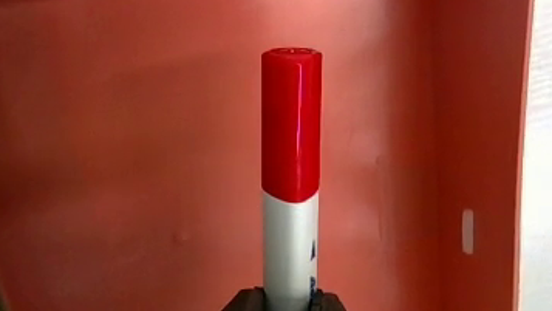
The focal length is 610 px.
Would the red cap go between two walls 0.03 m apart? Format: JSON
Answer:
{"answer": true}
Estimate depth: the red-orange tray. (in m) Format: JSON
Answer:
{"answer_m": 0.209}
Roughly how long would you say the red cap is? (in m) Format: JSON
Answer:
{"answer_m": 0.030}
i need the depth for the red cap
(in m) Format: JSON
Answer:
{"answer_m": 0.119}
